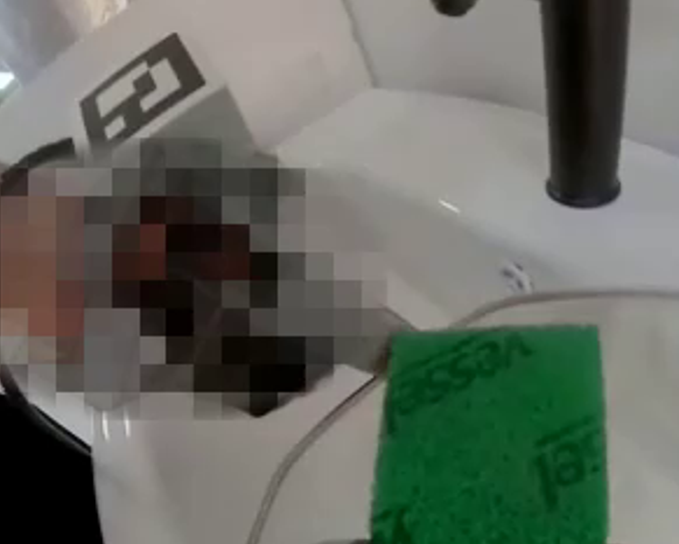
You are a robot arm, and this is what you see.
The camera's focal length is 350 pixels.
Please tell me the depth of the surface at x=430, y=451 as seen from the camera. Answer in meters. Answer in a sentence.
Looking through the camera, the surface at x=430, y=451 is about 0.085 meters away.
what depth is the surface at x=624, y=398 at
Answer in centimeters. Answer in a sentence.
The camera sees the surface at x=624, y=398 at a depth of 13.7 centimeters.
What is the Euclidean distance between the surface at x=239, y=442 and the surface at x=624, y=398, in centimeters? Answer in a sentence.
The actual distance between the surface at x=239, y=442 and the surface at x=624, y=398 is close to 30.3 centimeters.
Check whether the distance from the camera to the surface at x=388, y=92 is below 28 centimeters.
no
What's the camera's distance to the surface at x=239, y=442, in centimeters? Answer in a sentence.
Looking through the camera, the surface at x=239, y=442 is about 29.6 centimeters away.
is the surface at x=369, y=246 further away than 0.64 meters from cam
no
